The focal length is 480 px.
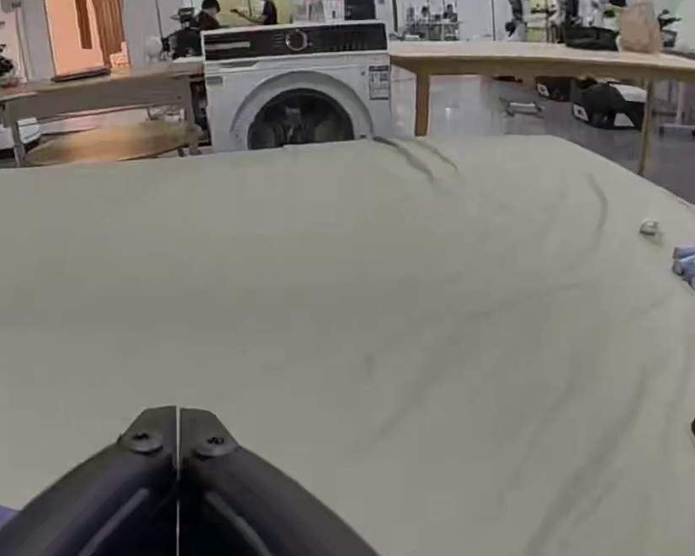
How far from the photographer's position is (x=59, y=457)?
29.1 centimetres

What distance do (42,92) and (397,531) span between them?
5.542ft

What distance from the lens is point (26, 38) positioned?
4799 mm

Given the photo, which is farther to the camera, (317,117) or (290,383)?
(317,117)

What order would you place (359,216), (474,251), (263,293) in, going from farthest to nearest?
(359,216), (474,251), (263,293)

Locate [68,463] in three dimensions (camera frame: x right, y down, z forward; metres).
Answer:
(-0.186, 0.142, 0.288)

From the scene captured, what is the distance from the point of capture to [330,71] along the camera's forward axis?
1.384 m

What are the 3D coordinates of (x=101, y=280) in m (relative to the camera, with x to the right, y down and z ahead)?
(-0.287, 0.009, 0.514)

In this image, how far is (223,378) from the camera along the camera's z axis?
0.393 meters

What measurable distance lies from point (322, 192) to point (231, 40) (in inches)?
31.83

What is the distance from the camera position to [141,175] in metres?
0.901

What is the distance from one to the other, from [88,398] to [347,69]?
129.8 centimetres

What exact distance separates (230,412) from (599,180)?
0.817 meters

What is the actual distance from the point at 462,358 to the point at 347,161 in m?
0.601

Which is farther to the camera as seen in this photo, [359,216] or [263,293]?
[359,216]

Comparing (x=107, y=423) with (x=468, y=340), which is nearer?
(x=107, y=423)

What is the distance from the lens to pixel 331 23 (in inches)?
52.10

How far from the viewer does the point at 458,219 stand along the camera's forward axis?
0.698 m

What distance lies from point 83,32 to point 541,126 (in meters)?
5.994

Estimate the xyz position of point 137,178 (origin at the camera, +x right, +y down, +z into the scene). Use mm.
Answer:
(-415, -197, 875)

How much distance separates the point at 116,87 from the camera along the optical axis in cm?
137.3

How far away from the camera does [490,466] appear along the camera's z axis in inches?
13.01

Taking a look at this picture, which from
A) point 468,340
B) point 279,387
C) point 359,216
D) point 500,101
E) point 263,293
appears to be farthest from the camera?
point 500,101
